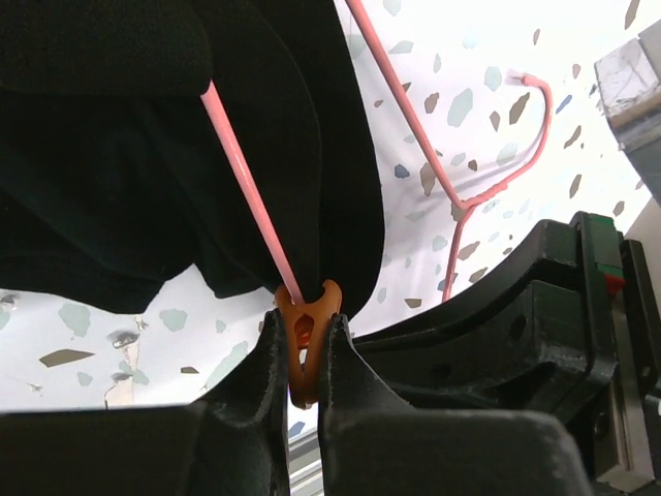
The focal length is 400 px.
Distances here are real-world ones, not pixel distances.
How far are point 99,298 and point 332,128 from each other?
0.113 m

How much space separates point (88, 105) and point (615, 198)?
16.18 inches

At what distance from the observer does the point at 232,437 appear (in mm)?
61

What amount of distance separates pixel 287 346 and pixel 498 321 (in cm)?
6.6

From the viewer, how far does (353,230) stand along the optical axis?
17.2cm

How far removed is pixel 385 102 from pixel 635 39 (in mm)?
117

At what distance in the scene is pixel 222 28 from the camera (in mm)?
118

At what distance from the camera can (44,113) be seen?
11.8 cm

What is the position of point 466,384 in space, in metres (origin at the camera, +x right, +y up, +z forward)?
(0.036, -0.037, 0.112)

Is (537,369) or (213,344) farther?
(213,344)

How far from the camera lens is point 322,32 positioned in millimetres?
143

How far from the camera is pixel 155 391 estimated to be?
200 mm

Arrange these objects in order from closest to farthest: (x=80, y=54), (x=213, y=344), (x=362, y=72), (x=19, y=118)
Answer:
(x=80, y=54), (x=19, y=118), (x=362, y=72), (x=213, y=344)

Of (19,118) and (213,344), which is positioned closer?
(19,118)

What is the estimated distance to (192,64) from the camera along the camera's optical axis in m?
0.099

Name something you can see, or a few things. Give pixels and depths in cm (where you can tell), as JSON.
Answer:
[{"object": "black underwear", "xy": [125, 186], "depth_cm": 13.6}, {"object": "thin pink hanger", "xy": [243, 176]}, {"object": "orange clip", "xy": [305, 335], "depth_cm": 14.7}]

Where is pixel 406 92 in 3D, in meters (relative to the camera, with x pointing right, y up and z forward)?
(0.034, 0.078, 0.197)

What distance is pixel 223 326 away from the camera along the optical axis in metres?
0.204
